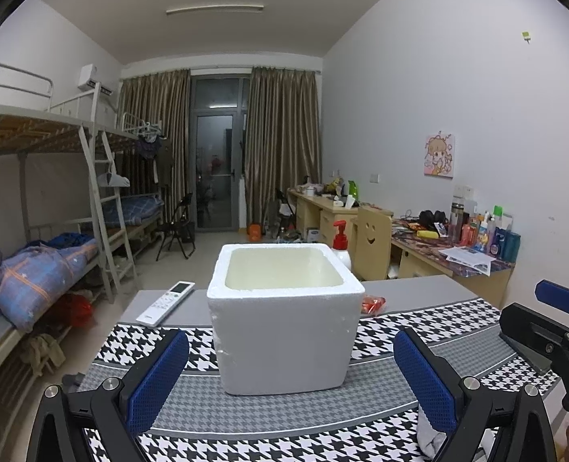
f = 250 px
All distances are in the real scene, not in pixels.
**Question:** what is distance between the spot at pixel x=202, y=93 and the spot at pixel x=193, y=272
**Answer:** ~288.2cm

**Question:** Roughly how far is the remote seen at x=166, y=303 from the spot at pixel x=317, y=282 in the actual scene?
**Answer:** ~32.1cm

**Question:** Estimate depth: the remote seen at x=166, y=303.
**Answer:** ~46.7cm

**Question:** How long would a straight line from the spot at pixel x=463, y=243 to the spot at pixel x=308, y=129 be?
**Answer:** ~318.7cm

**Question:** How far does the spot at pixel x=390, y=329 sit from the spot at pixel x=390, y=226?
**Answer:** ~79.6cm

**Question:** The spot at pixel x=463, y=243 is how far from the camera?
**Answer:** ~107.5cm

